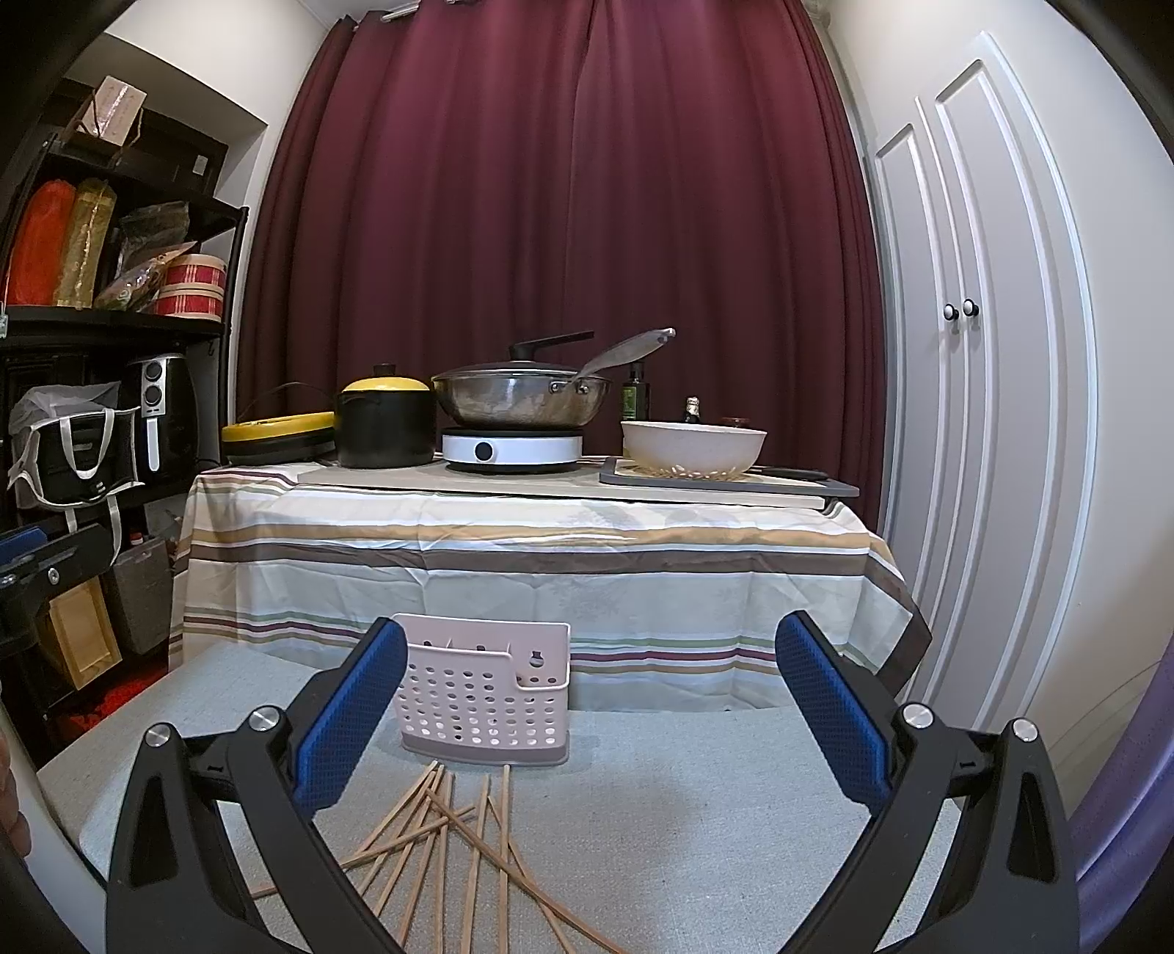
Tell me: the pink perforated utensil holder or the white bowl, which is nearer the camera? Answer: pink perforated utensil holder
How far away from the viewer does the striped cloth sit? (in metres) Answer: 0.581
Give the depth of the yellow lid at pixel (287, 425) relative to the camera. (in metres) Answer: 0.743
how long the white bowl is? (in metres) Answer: 0.211
